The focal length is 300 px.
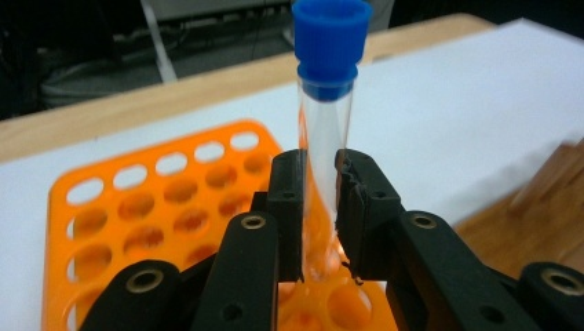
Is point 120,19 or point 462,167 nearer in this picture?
point 462,167

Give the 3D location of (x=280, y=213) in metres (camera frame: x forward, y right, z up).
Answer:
(0.078, -0.003, -0.012)

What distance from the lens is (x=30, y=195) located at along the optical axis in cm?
21.4

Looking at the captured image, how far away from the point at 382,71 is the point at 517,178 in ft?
0.586

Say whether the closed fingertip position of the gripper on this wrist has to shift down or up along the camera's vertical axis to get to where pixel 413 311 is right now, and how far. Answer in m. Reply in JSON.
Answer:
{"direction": "down", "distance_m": 0.025}

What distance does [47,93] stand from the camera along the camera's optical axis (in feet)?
4.573

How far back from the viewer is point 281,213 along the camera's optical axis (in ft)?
0.254

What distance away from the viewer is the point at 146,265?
0.062 meters

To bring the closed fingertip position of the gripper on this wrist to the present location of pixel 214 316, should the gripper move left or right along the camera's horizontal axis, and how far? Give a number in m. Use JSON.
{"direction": "left", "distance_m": 0.023}

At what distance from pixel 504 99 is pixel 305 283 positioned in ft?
1.015

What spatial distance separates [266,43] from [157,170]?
1761mm

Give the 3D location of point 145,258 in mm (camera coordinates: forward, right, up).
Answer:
(132, -65, -42)

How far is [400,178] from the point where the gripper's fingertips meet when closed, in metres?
0.140

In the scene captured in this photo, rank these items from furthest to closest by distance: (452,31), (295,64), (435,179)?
(452,31) → (295,64) → (435,179)

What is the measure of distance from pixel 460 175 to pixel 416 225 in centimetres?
19.5

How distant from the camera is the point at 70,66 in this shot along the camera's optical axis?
1.562 meters

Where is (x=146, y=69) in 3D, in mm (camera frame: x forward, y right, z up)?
(1565, -760, 505)

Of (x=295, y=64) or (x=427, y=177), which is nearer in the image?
(x=427, y=177)

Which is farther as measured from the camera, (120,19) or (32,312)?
(120,19)

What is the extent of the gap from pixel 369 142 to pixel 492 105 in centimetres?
15.0

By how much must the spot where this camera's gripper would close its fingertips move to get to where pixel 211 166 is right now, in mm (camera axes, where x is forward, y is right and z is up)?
(59, -56, 6)

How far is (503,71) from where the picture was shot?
35.3 cm

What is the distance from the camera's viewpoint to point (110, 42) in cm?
128.9

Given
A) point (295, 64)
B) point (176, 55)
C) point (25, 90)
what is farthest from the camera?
point (176, 55)

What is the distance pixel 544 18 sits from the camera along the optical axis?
2.845ft

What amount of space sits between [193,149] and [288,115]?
0.124 meters

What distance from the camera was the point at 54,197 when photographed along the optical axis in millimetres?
152
